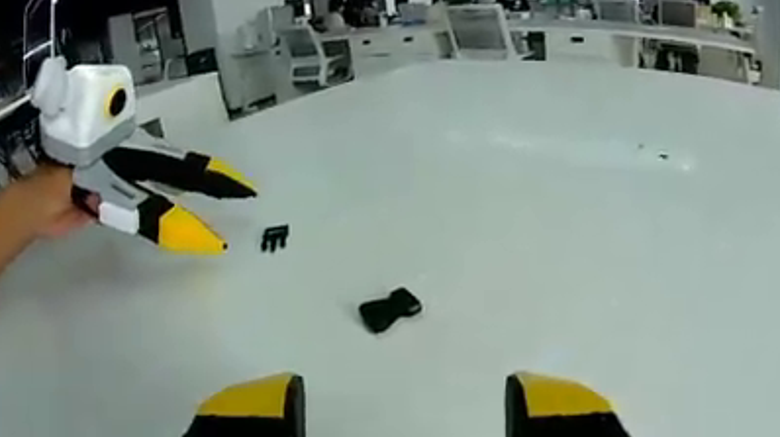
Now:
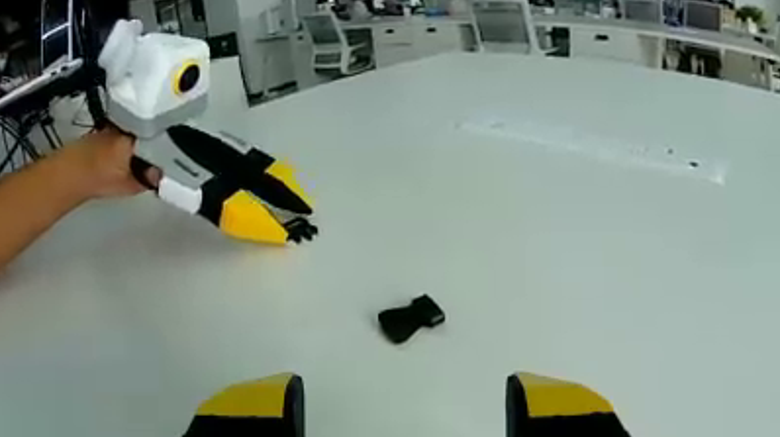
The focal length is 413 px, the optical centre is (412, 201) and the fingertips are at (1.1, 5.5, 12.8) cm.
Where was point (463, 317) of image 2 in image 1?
[442, 307]
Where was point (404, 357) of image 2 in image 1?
[387, 347]
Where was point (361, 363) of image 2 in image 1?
[348, 354]
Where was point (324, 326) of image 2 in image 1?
[307, 322]
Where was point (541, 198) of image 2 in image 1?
[516, 196]
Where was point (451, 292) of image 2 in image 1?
[430, 285]
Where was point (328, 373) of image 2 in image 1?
[314, 365]
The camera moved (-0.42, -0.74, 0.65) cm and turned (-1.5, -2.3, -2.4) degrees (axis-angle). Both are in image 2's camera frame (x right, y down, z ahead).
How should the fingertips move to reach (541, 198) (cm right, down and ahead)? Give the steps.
Match in image 1: (516, 196)
Lens distortion: small
Corrected for the turn = (516, 196) rotated by (1.5, 2.3, 2.4) degrees = (534, 190)
Parallax in y = 190 - 198 = -8 px, too small to triangulate
Estimated depth ≈ 31.1 cm
Right of the camera ≈ 10.1 cm
Down from the camera ≈ -0.2 cm
From the fingertips = (right, down, depth) - fingertips = (10.1, -0.2, 31.1) - (1.1, 5.5, 12.8) = (9.0, -5.7, 18.3) cm
Between the fingers? no
